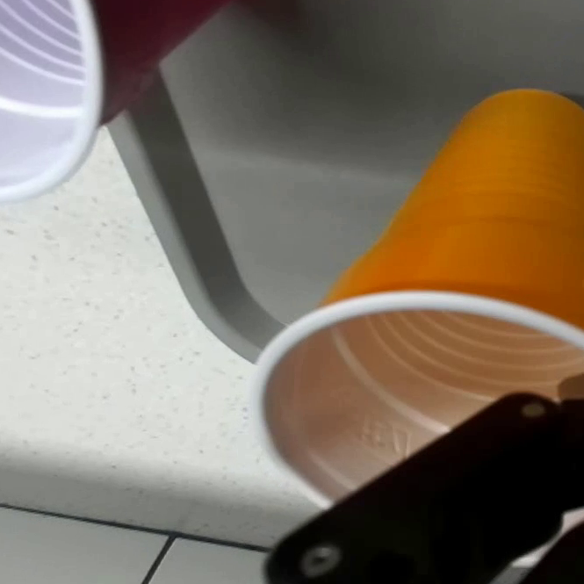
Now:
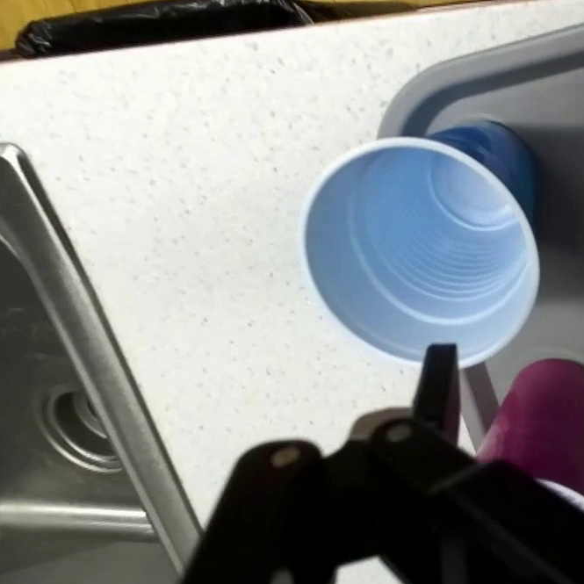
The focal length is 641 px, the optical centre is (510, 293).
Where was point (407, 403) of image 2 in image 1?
out of view
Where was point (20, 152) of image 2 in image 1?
out of view
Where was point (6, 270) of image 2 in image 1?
out of view
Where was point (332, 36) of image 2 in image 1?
out of view
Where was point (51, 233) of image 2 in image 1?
out of view
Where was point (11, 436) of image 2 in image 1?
out of view
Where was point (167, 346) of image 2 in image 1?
out of view
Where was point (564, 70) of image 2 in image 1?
out of view
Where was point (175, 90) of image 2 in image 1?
out of view
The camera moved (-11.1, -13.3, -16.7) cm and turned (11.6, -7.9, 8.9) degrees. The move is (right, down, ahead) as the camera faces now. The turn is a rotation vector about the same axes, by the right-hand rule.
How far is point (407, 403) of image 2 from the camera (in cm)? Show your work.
In image 1: out of view, so can't triangulate
Estimated depth ≈ 42.3 cm
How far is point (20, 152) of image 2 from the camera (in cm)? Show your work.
In image 1: out of view, so can't triangulate
Estimated depth ≈ 38.6 cm
